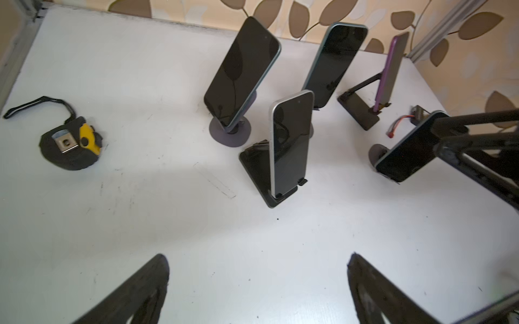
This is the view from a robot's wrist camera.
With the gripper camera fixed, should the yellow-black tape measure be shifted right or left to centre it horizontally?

right

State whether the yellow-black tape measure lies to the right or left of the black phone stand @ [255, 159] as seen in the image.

left

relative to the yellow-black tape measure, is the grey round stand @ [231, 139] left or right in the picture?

right

